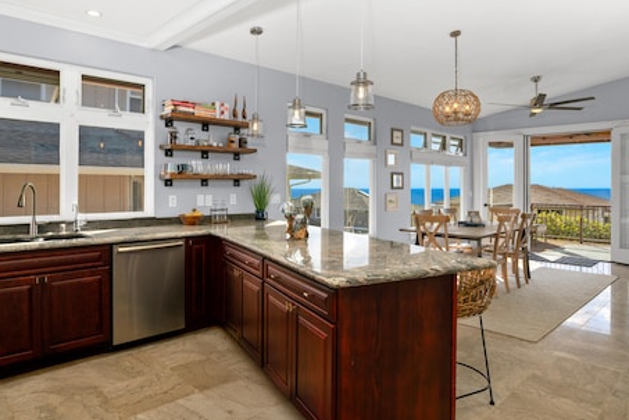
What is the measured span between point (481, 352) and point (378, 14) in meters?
3.12

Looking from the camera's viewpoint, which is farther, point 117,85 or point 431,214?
point 431,214

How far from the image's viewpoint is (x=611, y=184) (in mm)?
6796

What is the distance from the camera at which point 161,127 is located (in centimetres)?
397

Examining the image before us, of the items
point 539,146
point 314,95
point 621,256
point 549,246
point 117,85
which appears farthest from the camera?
point 539,146

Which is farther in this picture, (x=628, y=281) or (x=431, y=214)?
(x=628, y=281)

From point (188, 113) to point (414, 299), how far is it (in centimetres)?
294

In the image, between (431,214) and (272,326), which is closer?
(272,326)

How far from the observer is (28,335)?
111 inches

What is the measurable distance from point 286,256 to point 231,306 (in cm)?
121

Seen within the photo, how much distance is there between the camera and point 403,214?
277 inches

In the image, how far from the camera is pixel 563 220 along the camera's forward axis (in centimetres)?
969

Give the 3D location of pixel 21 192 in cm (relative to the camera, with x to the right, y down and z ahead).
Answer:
(-239, -15, 326)

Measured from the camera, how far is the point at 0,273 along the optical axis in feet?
8.86

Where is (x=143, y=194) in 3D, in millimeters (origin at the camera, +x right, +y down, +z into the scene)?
(-1701, -165, 3978)

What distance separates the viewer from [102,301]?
309 centimetres

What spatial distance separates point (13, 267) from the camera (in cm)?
274

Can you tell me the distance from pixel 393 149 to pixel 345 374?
5.40m

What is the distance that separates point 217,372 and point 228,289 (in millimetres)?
651

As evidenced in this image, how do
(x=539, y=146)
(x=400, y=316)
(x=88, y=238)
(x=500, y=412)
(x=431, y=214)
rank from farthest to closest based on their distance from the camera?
(x=539, y=146) → (x=431, y=214) → (x=88, y=238) → (x=500, y=412) → (x=400, y=316)

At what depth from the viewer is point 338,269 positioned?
74.9 inches

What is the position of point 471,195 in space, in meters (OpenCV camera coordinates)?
(3.36, -0.32, 8.51)

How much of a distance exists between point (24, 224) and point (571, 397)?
4239mm
